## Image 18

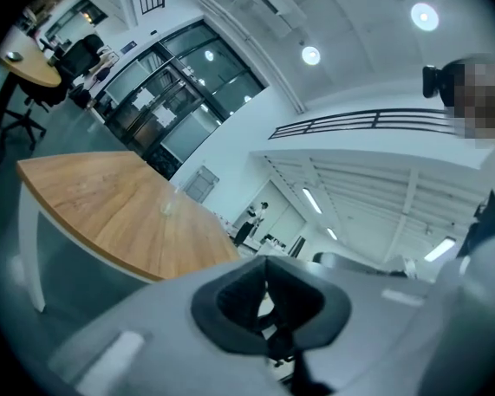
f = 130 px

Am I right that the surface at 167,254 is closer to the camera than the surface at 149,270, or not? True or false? false
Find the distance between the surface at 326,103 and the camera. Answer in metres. roughly 2.5 metres
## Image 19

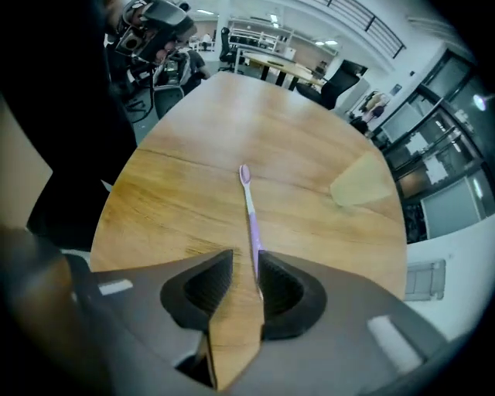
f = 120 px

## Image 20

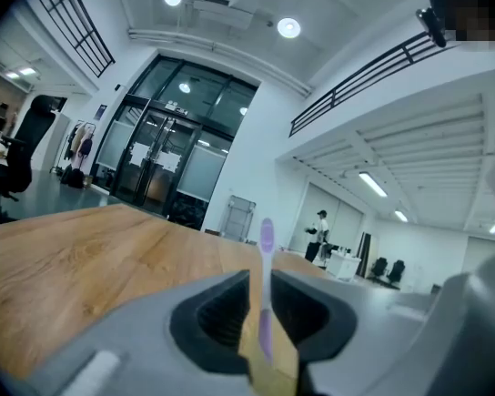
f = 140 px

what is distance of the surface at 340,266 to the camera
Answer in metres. roughly 2.7 metres
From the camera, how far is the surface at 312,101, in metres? roughly 2.5 metres
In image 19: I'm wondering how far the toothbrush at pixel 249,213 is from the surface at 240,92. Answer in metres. roughly 0.3 metres
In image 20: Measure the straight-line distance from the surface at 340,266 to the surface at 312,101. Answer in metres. roughly 3.9 metres
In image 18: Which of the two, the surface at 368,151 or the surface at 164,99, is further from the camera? the surface at 164,99
